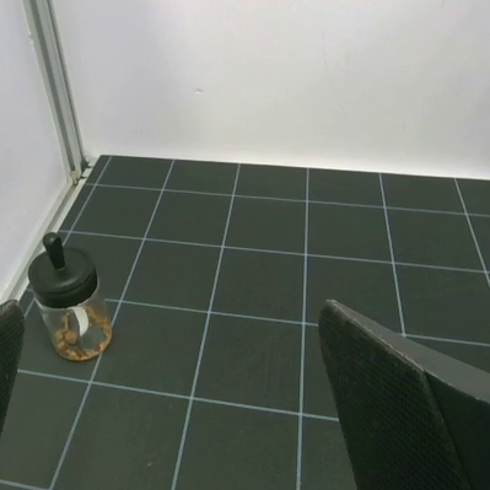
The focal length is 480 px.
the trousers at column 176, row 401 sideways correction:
trousers not found
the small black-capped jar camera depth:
45.1 centimetres
